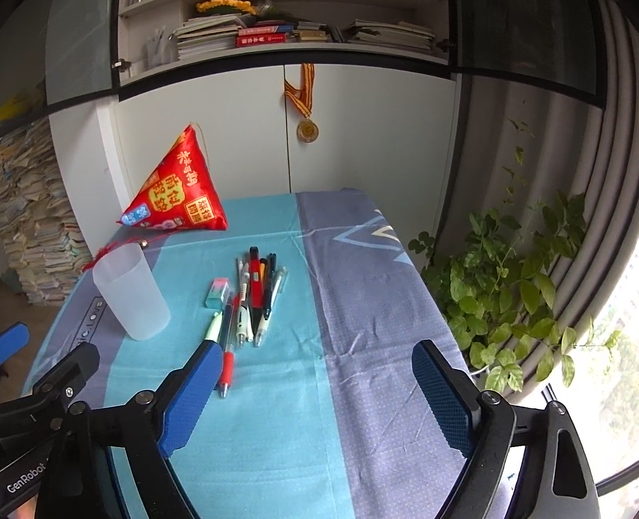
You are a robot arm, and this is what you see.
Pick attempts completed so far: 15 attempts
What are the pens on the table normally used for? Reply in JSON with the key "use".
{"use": "writing"}

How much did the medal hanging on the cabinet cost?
The photo doesn't show what the medal cost, so I can't tell.

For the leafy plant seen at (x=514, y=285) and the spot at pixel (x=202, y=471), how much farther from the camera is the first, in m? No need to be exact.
0.34 metres

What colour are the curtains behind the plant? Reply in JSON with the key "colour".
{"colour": "grey"}

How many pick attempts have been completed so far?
15 attempts have been completed so far.

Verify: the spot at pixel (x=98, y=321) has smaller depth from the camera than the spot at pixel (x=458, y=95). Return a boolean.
True

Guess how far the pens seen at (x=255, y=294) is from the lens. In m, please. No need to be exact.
0.31 metres

